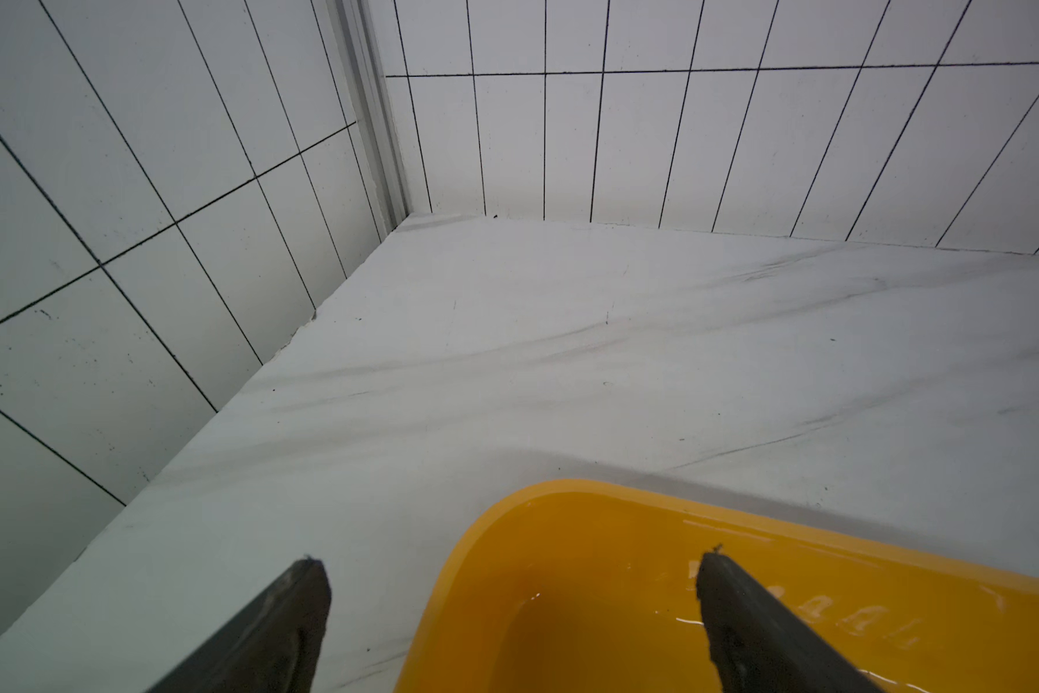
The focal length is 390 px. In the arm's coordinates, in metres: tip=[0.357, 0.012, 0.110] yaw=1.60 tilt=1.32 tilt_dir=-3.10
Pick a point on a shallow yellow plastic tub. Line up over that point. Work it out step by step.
Shallow yellow plastic tub: at (564, 604)
Where the gripper would land: (495, 665)
Gap right in the image ≈ 0.031 m
Gap up in the image ≈ 0.020 m
Image right, in the arm's axes = (cos(yaw), sin(yaw)) = (cos(1.60), sin(1.60)) = (-0.029, 1.000)
Image up, in the arm's axes = (-sin(yaw), cos(yaw)) = (-1.000, -0.029)
Move = gap right × image right + gap up × image up = 0.031 × (-0.029, 1.000) + 0.020 × (-1.000, -0.029) = (-0.021, 0.030) m
Target = tip + move = (0.357, 0.012) + (-0.021, 0.030) = (0.336, 0.042) m
Distance to move = √((-0.021)² + 0.030²) = 0.037 m
Lined up before the move (within 0.02 m)? 0.037 ≥ 0.02, so no
